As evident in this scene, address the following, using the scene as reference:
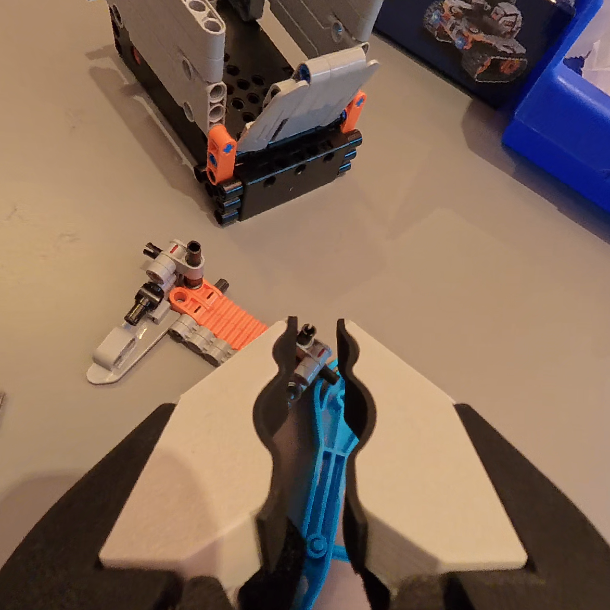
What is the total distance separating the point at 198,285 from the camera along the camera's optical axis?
0.544ft

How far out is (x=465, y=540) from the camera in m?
0.061

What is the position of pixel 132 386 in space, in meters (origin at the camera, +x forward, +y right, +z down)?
(0.153, -0.063, 0.031)

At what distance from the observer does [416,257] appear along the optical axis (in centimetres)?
21.2

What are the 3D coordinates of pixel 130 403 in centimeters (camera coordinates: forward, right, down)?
(15.0, -6.3, 3.7)

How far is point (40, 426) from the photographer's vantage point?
0.457 feet

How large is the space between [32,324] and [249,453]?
11.7cm

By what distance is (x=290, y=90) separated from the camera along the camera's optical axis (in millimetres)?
143

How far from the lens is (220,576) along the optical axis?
0.062 metres

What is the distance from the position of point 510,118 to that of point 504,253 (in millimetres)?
103

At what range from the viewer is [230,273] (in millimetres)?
183

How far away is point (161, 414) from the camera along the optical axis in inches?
3.50

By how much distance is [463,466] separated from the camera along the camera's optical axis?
74 millimetres

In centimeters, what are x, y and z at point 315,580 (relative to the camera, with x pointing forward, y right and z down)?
(12.8, 0.3, 9.2)
